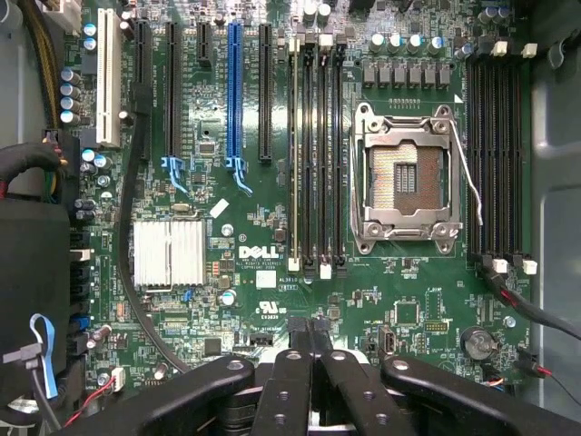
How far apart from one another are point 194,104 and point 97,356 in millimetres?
181

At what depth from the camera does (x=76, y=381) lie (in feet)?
0.739

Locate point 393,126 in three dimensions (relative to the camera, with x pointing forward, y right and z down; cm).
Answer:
(24.1, 7.0, -6.5)

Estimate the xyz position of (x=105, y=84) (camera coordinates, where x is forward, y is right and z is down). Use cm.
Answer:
(22.4, -11.6, -8.7)

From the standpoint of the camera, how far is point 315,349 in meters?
0.124

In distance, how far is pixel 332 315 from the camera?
24.2 cm

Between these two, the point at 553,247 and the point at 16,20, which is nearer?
the point at 16,20

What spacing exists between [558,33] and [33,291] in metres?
0.346

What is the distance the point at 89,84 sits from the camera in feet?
0.776

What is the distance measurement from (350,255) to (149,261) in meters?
0.133

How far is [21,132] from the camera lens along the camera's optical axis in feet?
0.681

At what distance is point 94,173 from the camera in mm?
236

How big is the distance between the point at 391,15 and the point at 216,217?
0.184 meters

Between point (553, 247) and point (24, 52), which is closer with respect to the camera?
point (24, 52)

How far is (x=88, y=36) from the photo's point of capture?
230mm

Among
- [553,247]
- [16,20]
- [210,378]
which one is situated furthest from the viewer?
[553,247]

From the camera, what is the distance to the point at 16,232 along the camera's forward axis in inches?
6.68

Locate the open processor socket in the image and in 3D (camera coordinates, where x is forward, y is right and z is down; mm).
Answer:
[405, 178], at (244, 79, -30)
